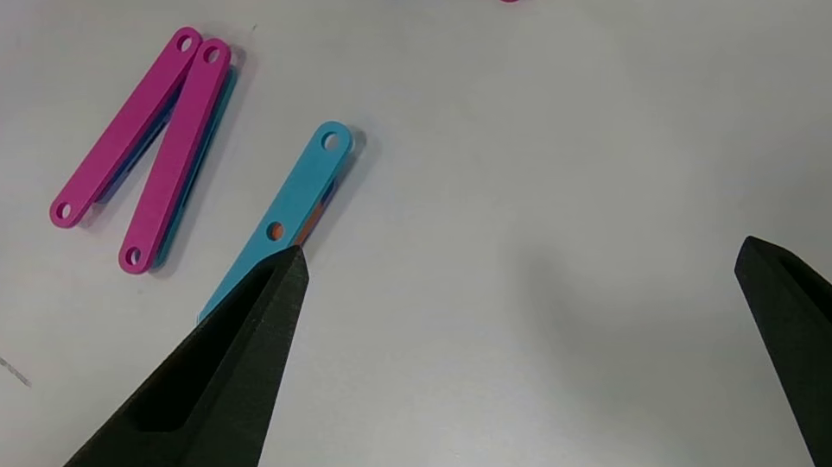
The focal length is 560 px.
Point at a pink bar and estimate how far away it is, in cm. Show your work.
Pixel: (157, 87)
Edge pixels: (57, 225), (197, 32)
Size in the image = √((197 − 57)² + (225 − 32)²) = 238 px
Actual size ≈ 12.9 cm
Distance = focal length × actual size / size in the image = 560 × 12.9 / 238 = 30.4 cm
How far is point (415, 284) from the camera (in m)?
0.254
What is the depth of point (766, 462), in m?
0.207
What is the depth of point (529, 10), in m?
0.262
